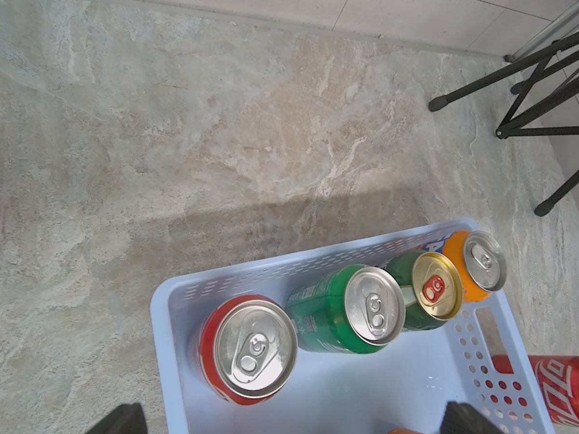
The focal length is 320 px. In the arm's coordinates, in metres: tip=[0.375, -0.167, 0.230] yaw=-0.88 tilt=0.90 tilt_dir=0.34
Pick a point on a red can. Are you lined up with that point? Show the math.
Red can: pixel (248, 350)
Spot straight below the gripper: (226, 388)
Gap right in the picture ≈ 0.012 m
Gap up in the picture ≈ 0.018 m
Picture right, in the arm's axes = (cos(yaw), sin(yaw)) = (cos(-0.88), sin(-0.88)) = (0.637, -0.771)
Picture up, in the arm's axes = (-sin(yaw), cos(yaw)) = (0.771, 0.637)
Move = gap right × picture right + gap up × picture up = 0.012 × (0.637, -0.771) + 0.018 × (0.771, 0.637) = (0.022, 0.002) m
Target = tip + move = (0.375, -0.167) + (0.022, 0.002) = (0.397, -0.165) m
Length of the move = √(0.022² + 0.002²) = 0.022 m
Lined up (within 0.02 m)? 0.022 ≥ 0.02, so no
